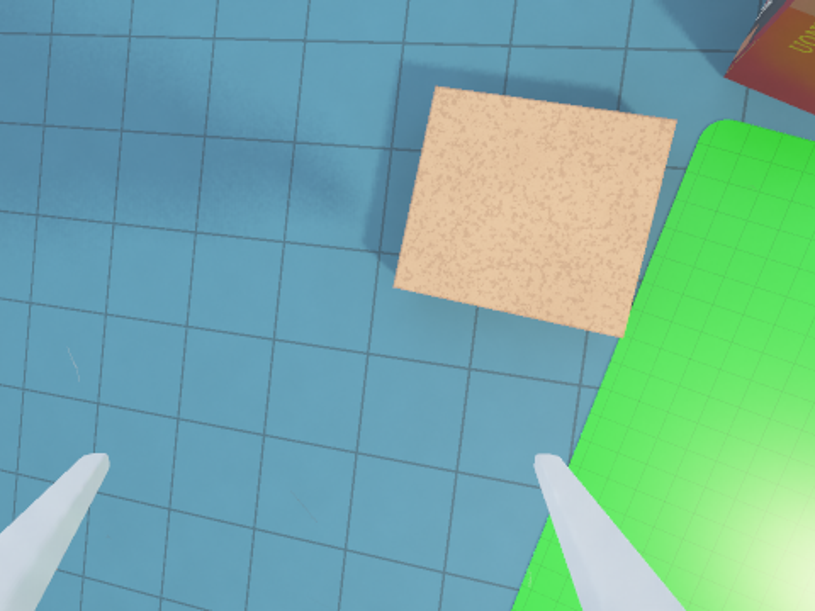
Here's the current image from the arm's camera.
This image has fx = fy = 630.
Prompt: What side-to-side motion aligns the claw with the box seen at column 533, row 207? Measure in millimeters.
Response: 70 mm right

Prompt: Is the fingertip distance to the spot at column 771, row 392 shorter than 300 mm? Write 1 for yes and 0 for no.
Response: 1

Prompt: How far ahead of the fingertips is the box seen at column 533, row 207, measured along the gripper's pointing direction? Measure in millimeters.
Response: 105 mm

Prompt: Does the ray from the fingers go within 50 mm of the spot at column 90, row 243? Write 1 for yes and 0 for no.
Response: 0

